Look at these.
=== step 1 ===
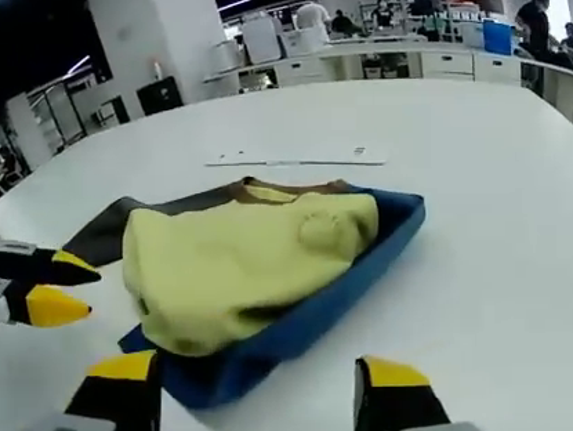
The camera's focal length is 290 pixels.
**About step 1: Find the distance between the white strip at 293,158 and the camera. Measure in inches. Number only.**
17

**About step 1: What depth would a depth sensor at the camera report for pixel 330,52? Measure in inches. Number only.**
83

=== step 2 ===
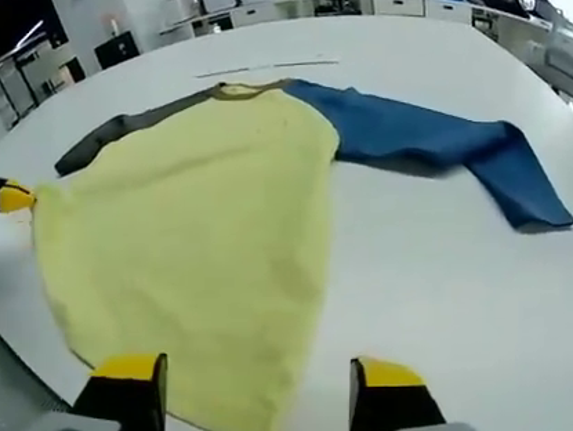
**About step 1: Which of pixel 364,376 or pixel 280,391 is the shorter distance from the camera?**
pixel 364,376

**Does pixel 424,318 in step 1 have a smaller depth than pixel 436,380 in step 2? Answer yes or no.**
no

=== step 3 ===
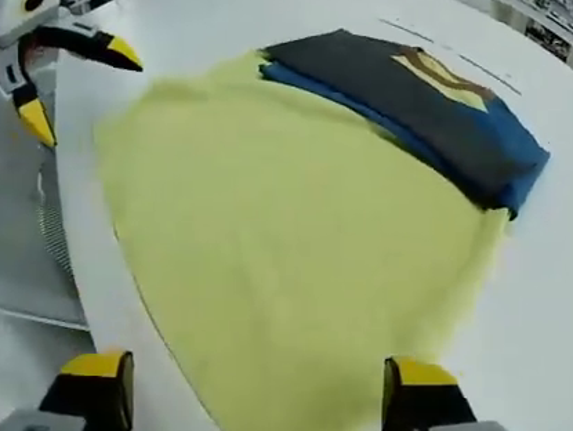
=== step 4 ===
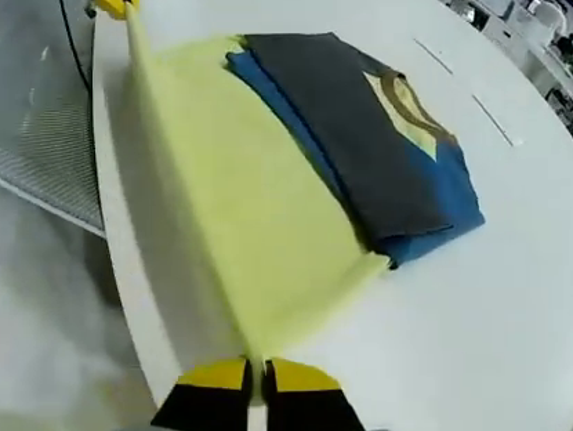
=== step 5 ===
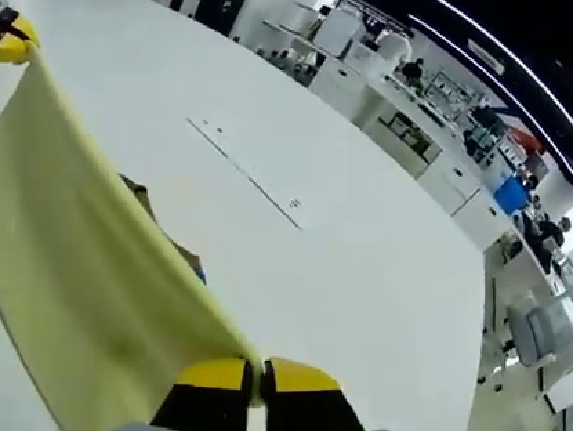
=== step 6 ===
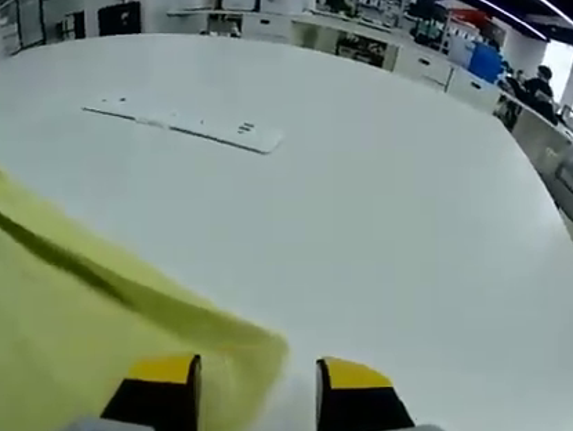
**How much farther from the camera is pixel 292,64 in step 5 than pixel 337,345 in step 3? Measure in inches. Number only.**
99

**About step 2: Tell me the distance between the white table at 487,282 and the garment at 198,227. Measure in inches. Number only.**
9

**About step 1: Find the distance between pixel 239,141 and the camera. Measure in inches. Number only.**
22

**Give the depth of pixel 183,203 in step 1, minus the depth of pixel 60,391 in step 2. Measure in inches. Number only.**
10

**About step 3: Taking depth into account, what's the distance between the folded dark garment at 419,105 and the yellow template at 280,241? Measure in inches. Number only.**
8

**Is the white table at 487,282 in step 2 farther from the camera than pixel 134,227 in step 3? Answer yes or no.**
no

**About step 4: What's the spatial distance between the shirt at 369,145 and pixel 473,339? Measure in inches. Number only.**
8

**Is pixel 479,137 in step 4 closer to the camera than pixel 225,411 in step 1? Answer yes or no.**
no

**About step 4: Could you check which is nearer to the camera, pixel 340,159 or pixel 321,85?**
pixel 340,159

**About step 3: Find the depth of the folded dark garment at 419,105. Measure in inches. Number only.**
10

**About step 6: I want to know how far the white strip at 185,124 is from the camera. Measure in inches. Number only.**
12

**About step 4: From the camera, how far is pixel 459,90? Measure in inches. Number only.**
16

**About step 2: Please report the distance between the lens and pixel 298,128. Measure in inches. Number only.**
12

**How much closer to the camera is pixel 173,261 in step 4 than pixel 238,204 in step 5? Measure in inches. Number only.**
8

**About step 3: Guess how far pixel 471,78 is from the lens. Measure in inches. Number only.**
12

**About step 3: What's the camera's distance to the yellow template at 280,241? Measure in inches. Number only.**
7

